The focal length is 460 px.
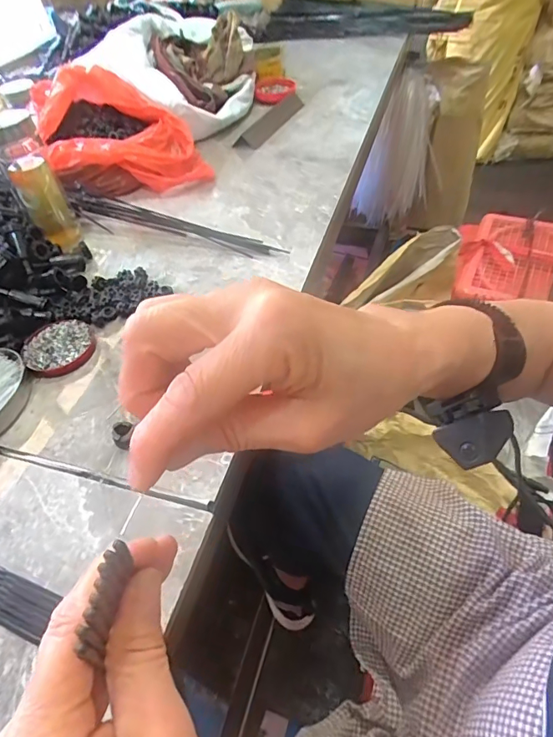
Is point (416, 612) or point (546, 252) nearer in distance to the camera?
point (416, 612)

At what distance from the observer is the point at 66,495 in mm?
425

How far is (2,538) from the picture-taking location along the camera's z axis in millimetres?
401

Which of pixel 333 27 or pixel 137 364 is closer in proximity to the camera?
pixel 137 364

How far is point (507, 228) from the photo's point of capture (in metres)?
1.081

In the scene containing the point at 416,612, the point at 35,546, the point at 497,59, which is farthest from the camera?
the point at 497,59

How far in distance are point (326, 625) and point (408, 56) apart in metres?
1.360

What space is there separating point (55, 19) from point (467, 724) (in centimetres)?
194.6

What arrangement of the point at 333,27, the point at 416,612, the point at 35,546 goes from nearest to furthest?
the point at 35,546 → the point at 416,612 → the point at 333,27

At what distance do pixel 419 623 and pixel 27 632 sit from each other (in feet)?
1.198

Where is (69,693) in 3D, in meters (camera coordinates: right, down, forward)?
(-0.068, 0.106, 0.152)

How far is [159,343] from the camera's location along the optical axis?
0.175 meters

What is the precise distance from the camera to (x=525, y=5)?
1.470 meters

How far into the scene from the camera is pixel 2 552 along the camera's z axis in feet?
1.288

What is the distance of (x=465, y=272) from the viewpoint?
1.006 metres

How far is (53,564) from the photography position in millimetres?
383

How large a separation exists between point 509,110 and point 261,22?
120.2cm

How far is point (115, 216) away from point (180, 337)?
1.986ft

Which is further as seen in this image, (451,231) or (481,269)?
(481,269)

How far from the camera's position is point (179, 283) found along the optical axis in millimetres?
611

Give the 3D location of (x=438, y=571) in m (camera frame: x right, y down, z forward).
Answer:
(0.167, 0.210, 0.479)

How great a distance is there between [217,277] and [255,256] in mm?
65

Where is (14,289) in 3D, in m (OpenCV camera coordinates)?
(-0.321, -0.097, 0.570)
